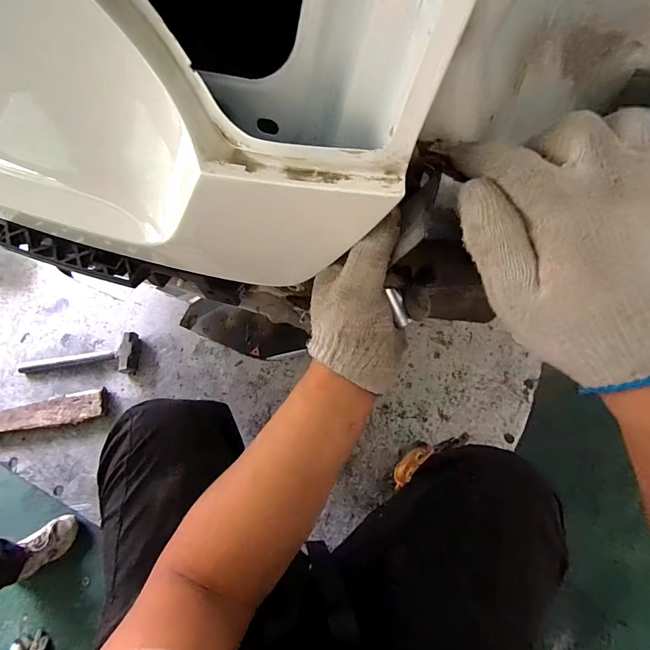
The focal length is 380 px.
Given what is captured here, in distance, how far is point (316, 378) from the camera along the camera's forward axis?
0.981 ft

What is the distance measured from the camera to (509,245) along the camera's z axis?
202mm

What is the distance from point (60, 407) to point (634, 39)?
1.16m

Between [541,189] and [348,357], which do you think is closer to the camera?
[541,189]

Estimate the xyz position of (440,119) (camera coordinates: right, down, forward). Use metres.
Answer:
(0.074, -0.134, 0.251)

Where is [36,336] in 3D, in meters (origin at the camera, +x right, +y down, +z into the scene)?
(-0.821, 0.034, 1.010)

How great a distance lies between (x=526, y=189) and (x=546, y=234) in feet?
0.09

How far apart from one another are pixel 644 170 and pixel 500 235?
0.07 meters

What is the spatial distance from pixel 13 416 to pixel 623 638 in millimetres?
1724

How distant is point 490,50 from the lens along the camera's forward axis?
0.23 m

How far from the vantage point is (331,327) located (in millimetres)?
280

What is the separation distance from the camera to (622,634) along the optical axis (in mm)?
1160

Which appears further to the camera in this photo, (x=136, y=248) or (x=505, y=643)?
(x=505, y=643)

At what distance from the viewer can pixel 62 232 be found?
1.302 ft

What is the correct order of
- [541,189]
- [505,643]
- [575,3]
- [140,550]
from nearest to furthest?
[541,189]
[575,3]
[140,550]
[505,643]

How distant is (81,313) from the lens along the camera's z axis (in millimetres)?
1042

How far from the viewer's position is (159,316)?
103.7 centimetres

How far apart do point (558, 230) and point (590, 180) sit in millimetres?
28

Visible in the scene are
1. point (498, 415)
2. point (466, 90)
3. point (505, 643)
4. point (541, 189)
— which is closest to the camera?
point (541, 189)

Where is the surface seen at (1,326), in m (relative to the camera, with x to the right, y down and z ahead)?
(-0.939, 0.004, 1.020)

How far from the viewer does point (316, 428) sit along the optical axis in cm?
29.7

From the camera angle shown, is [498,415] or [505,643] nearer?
[505,643]

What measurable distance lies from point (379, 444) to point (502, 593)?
0.45 m
